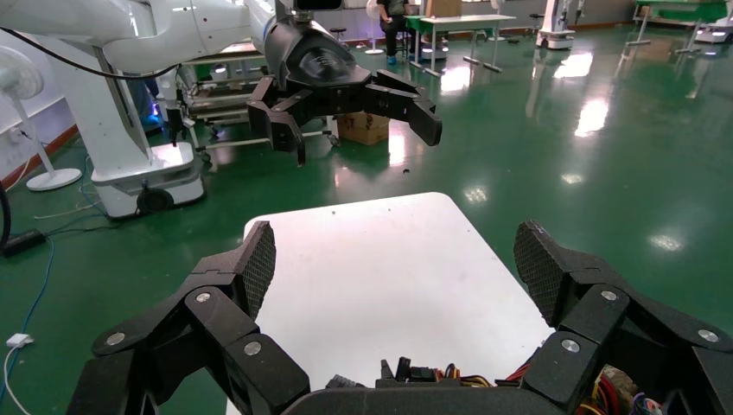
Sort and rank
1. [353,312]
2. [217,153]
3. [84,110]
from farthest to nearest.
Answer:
[217,153]
[84,110]
[353,312]

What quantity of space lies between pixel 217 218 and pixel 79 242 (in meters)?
0.770

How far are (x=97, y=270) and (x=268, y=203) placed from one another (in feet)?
3.289

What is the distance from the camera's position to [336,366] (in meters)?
0.653

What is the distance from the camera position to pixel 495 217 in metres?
2.225

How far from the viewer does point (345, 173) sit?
2848 mm

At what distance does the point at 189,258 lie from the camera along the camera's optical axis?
6.677 ft

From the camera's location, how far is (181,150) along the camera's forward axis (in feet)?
8.080

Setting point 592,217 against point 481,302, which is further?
point 592,217

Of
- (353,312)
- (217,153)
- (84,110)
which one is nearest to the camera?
(353,312)

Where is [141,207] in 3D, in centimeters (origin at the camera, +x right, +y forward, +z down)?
(-143.7, 236.3, -2.3)

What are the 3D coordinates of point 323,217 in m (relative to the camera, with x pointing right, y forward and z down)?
(-0.127, 1.055, 0.017)

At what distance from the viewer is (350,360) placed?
2.170ft

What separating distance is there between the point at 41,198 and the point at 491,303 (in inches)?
125.03

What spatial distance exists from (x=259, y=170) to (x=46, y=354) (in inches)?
68.90

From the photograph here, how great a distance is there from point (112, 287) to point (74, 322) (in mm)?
231

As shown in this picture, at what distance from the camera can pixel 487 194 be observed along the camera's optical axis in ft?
8.067

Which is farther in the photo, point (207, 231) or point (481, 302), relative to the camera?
point (207, 231)

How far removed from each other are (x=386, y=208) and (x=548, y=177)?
6.281 ft

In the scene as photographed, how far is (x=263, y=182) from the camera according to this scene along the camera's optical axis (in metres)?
2.774

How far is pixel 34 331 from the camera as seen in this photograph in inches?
63.51

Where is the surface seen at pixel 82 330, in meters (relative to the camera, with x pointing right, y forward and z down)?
(-1.242, 1.617, 0.517)

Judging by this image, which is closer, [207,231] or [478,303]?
[478,303]
